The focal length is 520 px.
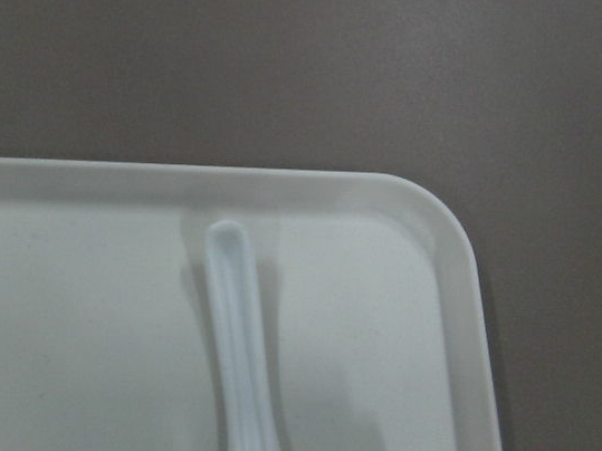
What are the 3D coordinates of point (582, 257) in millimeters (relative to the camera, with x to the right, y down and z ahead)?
(109, 12, 206)

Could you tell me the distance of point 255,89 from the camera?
0.197 meters

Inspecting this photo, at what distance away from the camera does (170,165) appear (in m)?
0.172

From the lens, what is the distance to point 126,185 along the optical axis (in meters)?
0.172

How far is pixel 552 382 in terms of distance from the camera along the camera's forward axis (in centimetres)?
18.8

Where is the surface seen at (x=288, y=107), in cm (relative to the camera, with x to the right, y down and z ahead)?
(-0.5, -4.5, 19.8)

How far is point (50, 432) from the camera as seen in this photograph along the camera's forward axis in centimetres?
15.1

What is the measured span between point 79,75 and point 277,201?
0.085 meters

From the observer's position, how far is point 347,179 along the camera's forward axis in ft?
0.602

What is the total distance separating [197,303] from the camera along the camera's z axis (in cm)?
17.0

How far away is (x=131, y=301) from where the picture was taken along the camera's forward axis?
0.166 meters

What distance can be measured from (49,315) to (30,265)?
18mm

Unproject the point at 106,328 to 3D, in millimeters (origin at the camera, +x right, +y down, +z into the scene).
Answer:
(-62, 33, 162)

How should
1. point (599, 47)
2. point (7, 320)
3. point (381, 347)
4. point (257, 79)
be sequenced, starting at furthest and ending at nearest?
1. point (599, 47)
2. point (257, 79)
3. point (381, 347)
4. point (7, 320)

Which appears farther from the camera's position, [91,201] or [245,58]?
[245,58]

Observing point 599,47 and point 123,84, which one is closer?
point 123,84

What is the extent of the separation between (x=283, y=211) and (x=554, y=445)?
12.4 cm

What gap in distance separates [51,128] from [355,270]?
11.7 cm

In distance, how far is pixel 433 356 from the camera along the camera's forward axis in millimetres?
181

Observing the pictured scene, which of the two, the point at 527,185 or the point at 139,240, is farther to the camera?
the point at 527,185

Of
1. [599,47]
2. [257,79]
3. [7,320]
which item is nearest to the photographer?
[7,320]

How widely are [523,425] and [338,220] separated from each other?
0.095 m

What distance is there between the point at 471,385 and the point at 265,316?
0.075 m
